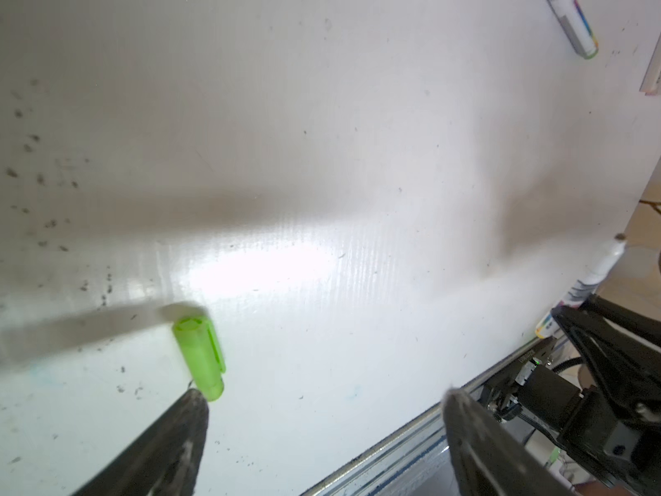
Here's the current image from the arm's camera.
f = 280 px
With the green cap at 199,358 as zero, what's the depth of point 427,304? Measure in inches. -> about 4.0 inches
With point 30,211 as zero, what's the depth of point 376,56? Measure in inches. -> about 1.6 inches
With point 86,144 as zero, what's the depth of point 522,46? Measure in inches. -> about 3.5 inches
With point 420,52 as zero, what's the depth of point 518,323? Measure in inches. -> about 8.8 inches
